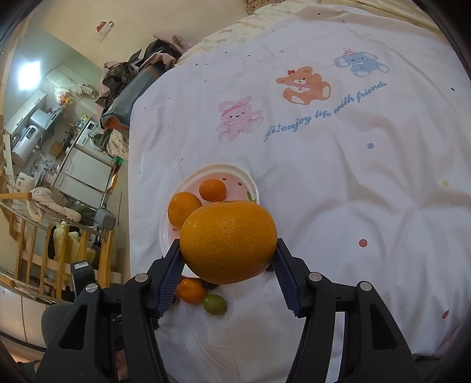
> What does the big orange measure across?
Roughly 0.058 meters
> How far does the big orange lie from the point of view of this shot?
Roughly 0.094 meters
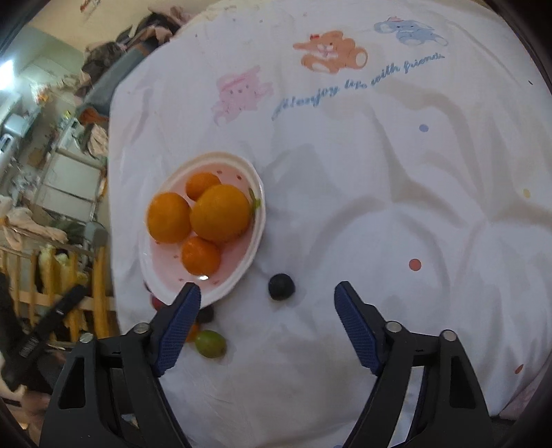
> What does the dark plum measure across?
Roughly 0.024 meters
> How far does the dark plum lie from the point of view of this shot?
Roughly 0.179 meters
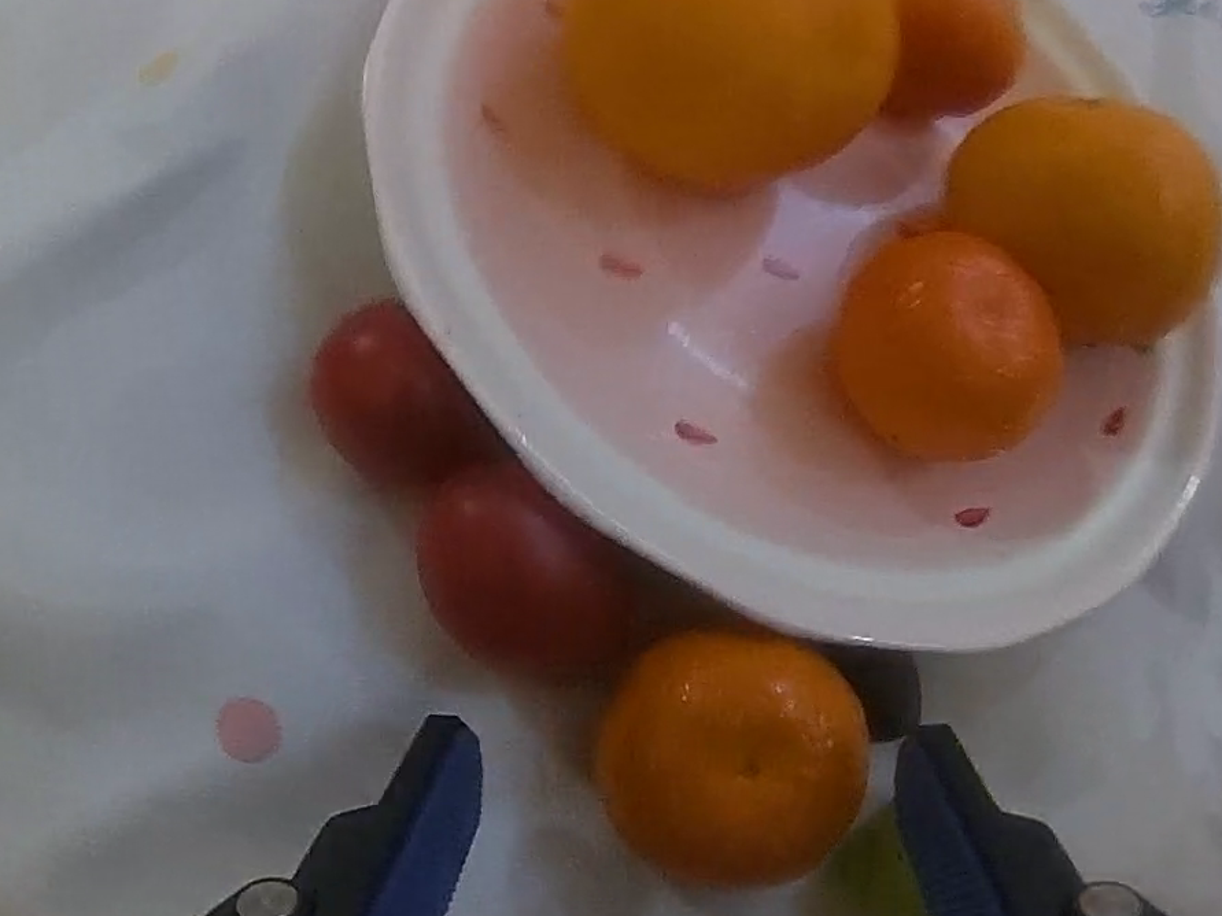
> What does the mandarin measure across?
Roughly 0.043 meters
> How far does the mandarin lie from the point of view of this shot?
Roughly 0.118 meters
